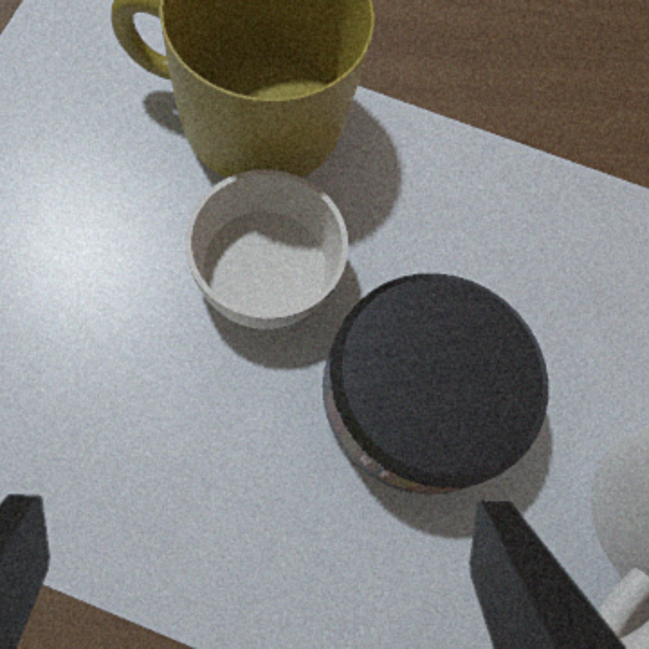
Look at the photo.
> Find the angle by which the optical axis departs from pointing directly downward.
approximately 20 deg
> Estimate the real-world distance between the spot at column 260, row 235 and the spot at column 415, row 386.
approximately 10.2 cm
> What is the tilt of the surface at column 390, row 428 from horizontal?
approximately 0 deg
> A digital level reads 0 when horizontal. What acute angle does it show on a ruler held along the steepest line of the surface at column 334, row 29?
approximately 87 deg
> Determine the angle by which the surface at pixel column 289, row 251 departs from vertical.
approximately 90 deg
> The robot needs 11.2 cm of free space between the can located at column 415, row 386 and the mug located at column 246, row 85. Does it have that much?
no
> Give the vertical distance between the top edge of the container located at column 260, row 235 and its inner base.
approximately 2.5 cm
